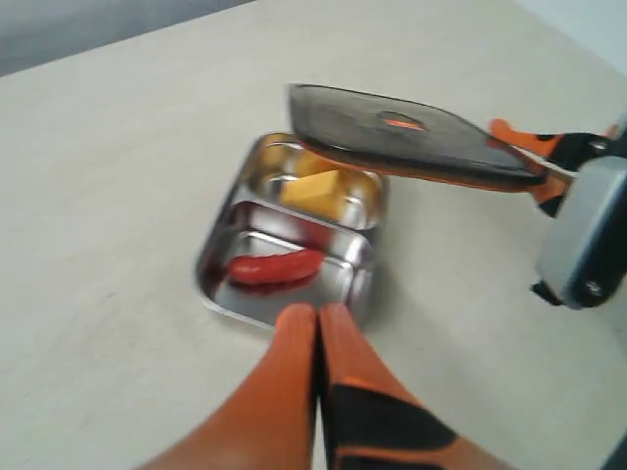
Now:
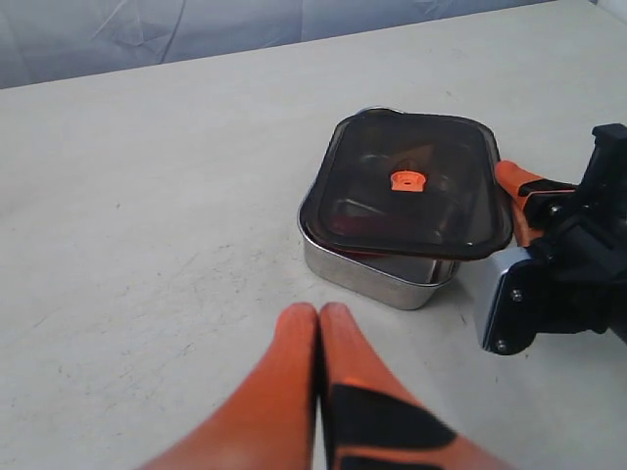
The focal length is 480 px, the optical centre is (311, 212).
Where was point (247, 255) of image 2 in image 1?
[134, 298]
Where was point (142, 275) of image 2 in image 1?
[20, 347]
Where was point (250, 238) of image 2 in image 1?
[135, 278]
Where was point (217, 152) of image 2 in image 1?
[82, 181]
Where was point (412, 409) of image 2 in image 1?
on the gripper
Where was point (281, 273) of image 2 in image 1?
[174, 311]
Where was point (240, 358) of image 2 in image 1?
[144, 415]
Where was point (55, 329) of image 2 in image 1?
out of view
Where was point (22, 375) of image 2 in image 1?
out of view
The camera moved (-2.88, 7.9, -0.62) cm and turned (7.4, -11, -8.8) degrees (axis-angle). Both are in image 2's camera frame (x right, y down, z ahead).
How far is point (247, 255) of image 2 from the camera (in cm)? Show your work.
In image 1: (134, 298)
Lens distortion: small
Corrected for the turn = (134, 298) rotated by (-7.4, 11, 8.8) degrees = (214, 337)
Shift in y = 337 - 255 = 82 px
Pixels from centre = 337 - 212 = 125 px
Depth = (focal length * move down - pixels from centre * move ahead) / shift = (480 * 7.9 - 125 * (-0.62)) / 82 = (3792 - (-77.5)) / 82 = 3869.5 / 82 = 47.2 cm
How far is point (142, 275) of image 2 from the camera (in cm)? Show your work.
In image 1: (20, 347)
Lens distortion: small
Corrected for the turn = (20, 347) rotated by (-7.4, 11, 8.8) degrees = (106, 363)
Shift in y = 363 - 275 = 88 px
Pixels from centre = 363 - 212 = 151 px
Depth = (focal length * move down - pixels from centre * move ahead) / shift = (480 * 7.9 - 151 * (-0.62)) / 88 = (3792 - (-93.62)) / 88 = 3885.62 / 88 = 44.2 cm
